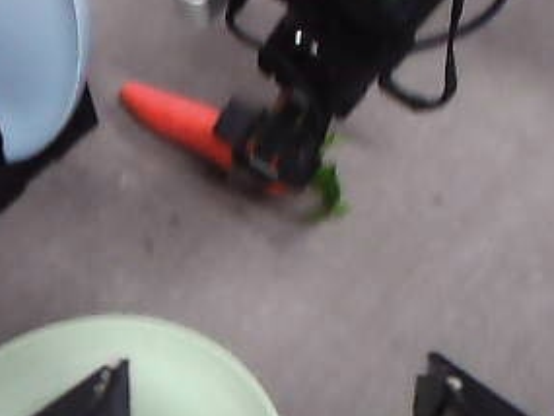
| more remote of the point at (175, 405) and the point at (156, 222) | the point at (156, 222) |
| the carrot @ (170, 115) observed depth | 57.6 centimetres |
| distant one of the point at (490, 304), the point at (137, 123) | the point at (137, 123) |
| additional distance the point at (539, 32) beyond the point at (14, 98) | 9.8 centimetres |
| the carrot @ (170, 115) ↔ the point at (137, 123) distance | 3.4 centimetres |
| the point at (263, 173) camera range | 50.5 centimetres |
